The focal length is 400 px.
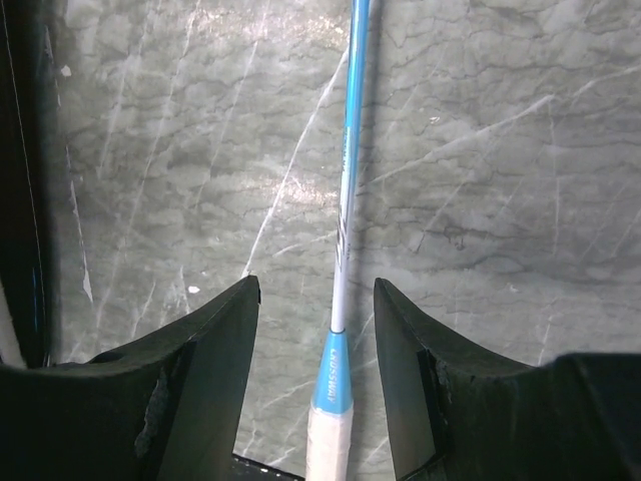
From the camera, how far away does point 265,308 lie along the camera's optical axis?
9.26 inches

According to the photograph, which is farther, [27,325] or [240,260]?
[27,325]

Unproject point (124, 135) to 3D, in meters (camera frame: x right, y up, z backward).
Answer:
(-0.115, 0.058, -0.221)

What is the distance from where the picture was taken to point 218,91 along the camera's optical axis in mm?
197

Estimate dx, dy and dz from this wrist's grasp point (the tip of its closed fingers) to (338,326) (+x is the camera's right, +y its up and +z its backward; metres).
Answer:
(0.011, -0.027, -0.055)

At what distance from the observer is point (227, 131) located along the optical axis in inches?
7.98

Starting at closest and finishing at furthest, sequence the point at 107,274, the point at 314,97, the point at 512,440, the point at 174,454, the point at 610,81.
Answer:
the point at 512,440
the point at 174,454
the point at 610,81
the point at 314,97
the point at 107,274

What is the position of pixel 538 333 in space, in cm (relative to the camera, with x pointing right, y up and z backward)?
(10.4, -4.7, -19.3)

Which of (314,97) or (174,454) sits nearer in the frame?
(174,454)

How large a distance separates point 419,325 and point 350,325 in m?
0.129

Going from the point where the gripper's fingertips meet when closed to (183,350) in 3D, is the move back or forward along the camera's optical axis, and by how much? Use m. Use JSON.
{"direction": "back", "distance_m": 0.068}

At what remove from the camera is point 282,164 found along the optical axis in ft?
0.658

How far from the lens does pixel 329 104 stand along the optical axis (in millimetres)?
184

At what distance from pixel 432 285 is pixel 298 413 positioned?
129 mm

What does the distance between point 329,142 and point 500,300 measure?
114mm

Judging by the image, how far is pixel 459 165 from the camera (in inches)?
6.96

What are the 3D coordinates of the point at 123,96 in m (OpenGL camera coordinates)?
(-0.111, 0.077, -0.213)

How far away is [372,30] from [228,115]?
81 millimetres

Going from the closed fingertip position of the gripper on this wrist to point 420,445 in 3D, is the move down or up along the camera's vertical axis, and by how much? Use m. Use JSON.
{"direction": "down", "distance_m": 0.020}

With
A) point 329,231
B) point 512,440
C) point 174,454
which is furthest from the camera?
point 329,231

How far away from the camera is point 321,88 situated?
0.182 meters

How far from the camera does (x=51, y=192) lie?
9.92 inches

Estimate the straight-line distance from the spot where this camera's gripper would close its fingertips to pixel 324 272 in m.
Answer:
0.066

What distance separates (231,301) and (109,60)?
170mm

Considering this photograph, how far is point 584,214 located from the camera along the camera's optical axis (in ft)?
0.555

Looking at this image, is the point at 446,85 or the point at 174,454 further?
the point at 446,85

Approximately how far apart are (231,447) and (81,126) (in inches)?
8.10
